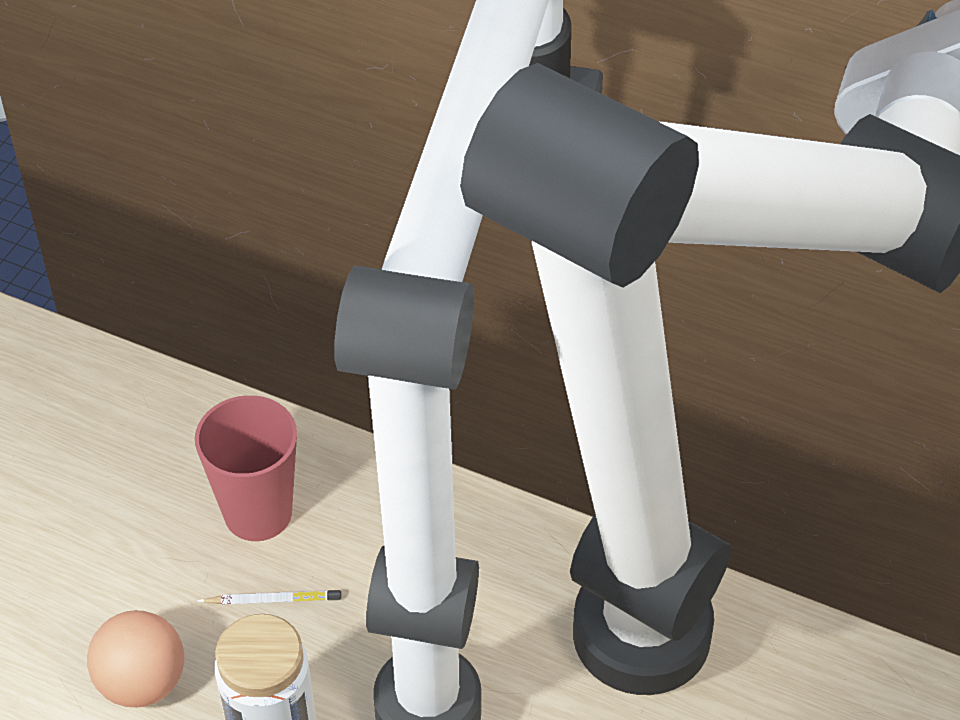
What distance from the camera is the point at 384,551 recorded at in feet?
4.033

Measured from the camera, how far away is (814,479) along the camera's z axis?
5.981 feet

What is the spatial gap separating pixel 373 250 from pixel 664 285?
30.6 cm

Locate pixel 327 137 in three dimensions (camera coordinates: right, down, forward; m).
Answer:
(-0.139, -0.203, 1.769)

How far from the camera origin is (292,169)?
5.991ft

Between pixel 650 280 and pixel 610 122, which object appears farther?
pixel 650 280

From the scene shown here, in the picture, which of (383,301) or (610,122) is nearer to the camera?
(610,122)

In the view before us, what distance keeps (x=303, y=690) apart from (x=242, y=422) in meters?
0.235

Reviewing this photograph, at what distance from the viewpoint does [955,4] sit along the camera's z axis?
1.296m

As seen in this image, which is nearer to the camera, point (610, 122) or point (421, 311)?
point (610, 122)

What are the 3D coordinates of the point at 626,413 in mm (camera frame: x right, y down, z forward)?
(79, 29, 1048)

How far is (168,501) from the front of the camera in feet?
4.821

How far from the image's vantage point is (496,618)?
4.608 feet

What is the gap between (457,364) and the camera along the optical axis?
1003 mm

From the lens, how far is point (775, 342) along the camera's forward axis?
5.595 ft

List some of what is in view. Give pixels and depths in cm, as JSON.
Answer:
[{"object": "cup", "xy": [245, 449], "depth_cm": 144.4}, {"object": "jar", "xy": [263, 671], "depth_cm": 124.7}]

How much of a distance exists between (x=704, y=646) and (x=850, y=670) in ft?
0.364

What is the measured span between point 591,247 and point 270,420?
0.604m
